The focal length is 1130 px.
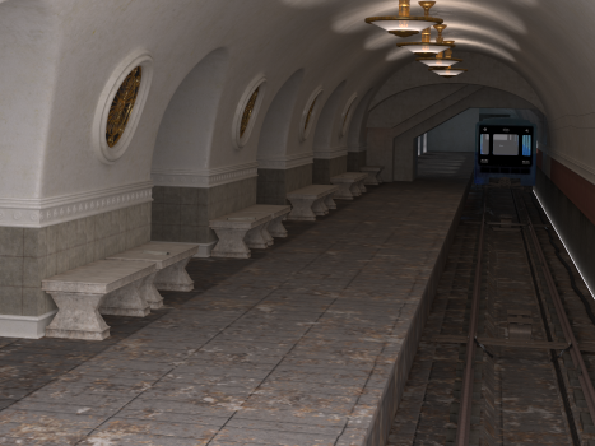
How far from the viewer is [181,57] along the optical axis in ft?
41.6

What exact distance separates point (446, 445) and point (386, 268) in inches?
192

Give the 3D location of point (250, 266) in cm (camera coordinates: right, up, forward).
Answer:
(-62, -57, 1499)

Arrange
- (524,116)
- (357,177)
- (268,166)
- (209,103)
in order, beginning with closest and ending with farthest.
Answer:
(209,103) → (268,166) → (357,177) → (524,116)

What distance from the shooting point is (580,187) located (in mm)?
22454

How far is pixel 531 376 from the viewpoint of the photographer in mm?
14292

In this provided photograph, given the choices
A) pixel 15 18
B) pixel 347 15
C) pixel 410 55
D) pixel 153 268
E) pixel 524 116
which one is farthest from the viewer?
pixel 524 116

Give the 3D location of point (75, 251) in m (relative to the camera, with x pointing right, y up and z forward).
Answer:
(-2.12, -0.27, 10.79)

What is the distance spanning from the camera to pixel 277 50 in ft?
55.8

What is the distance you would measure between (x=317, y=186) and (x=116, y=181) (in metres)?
12.5

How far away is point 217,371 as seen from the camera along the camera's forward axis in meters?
8.93

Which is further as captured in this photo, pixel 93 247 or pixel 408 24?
pixel 408 24

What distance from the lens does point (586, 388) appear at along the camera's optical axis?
41.8ft

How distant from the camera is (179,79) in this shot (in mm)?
13094

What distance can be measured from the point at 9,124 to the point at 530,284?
1437 cm

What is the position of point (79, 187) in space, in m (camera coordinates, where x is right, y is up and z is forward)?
(-2.10, 0.34, 10.81)

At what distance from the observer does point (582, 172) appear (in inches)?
854

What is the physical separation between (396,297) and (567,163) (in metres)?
14.4

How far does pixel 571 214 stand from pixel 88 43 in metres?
18.4

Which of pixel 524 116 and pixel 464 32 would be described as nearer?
pixel 464 32

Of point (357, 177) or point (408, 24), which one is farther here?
point (357, 177)

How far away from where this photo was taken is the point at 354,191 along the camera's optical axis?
2884cm

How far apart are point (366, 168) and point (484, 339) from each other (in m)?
18.6
